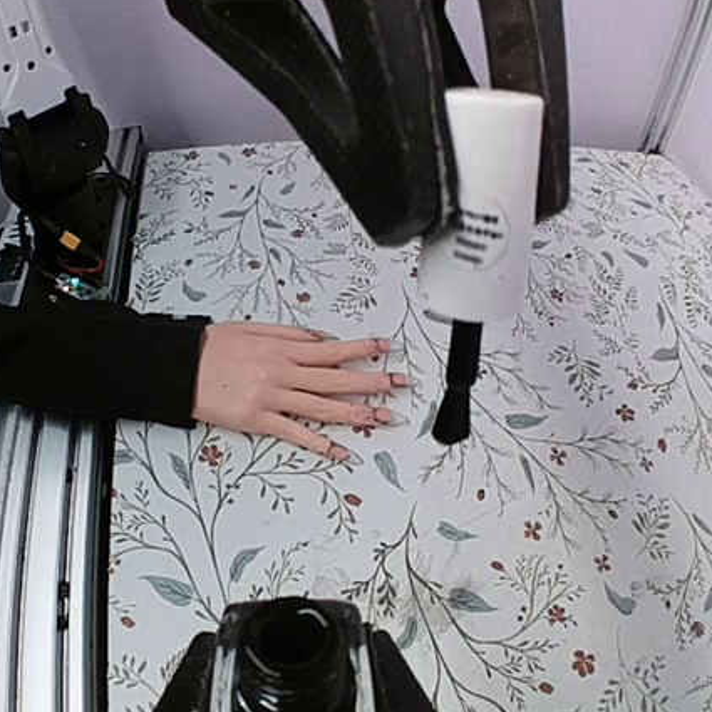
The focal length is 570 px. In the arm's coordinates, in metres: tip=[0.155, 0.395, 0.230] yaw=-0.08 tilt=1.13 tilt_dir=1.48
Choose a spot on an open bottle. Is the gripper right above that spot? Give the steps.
Open bottle: pixel (292, 635)
Spot straight below the gripper: (292, 655)
Offset right in the image ≈ -0.001 m
Offset up in the image ≈ 0.000 m
Image right, in the arm's axes = (cos(yaw), sin(yaw)) = (cos(-0.08), sin(-0.08)) = (0.997, -0.080)
Image up, in the arm's axes = (-sin(yaw), cos(yaw)) = (0.080, 0.997)
Move = offset right · image right + offset up · image up = -0.001 · (0.997, -0.080) + 0.000 · (0.080, 0.997) = (-0.001, 0.000) m
Goal = tip + move = (0.155, 0.395) + (-0.001, 0.000) = (0.154, 0.395) m
Length of the move = √((-0.001)² + 0.000²) = 0.001 m
Lined up (within 0.02 m)? 0.001 < 0.02, so yes
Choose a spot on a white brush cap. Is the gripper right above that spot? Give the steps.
White brush cap: pixel (488, 183)
Spot straight below the gripper: (292, 655)
Offset right in the image ≈ 0.024 m
Offset up in the image ≈ 0.039 m
Image right, in the arm's axes = (cos(yaw), sin(yaw)) = (cos(-0.08), sin(-0.08)) = (0.997, -0.080)
Image up, in the arm's axes = (-sin(yaw), cos(yaw)) = (0.080, 0.997)
Move = offset right · image right + offset up · image up = 0.024 · (0.997, -0.080) + 0.039 · (0.080, 0.997) = (0.027, 0.037) m
Goal = tip + move = (0.155, 0.395) + (0.027, 0.037) = (0.182, 0.432) m
Length of the move = √(0.027² + 0.037²) = 0.046 m
Lined up (within 0.02 m)? 0.046 ≥ 0.02, so no
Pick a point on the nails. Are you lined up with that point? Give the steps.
Nails: pixel (397, 381)
Spot straight below the gripper: (292, 655)
Offset right in the image ≈ 0.079 m
Offset up in the image ≈ 0.217 m
Image right, in the arm's axes = (cos(yaw), sin(yaw)) = (cos(-0.08), sin(-0.08)) = (0.997, -0.080)
Image up, in the arm's axes = (-sin(yaw), cos(yaw)) = (0.080, 0.997)
Move = offset right · image right + offset up · image up = 0.079 · (0.997, -0.080) + 0.217 · (0.080, 0.997) = (0.096, 0.210) m
Goal = tip + move = (0.155, 0.395) + (0.096, 0.210) = (0.251, 0.605) m
Length of the move = √(0.096² + 0.210²) = 0.231 m
Lined up (within 0.02 m)? 0.231 ≥ 0.02, so no
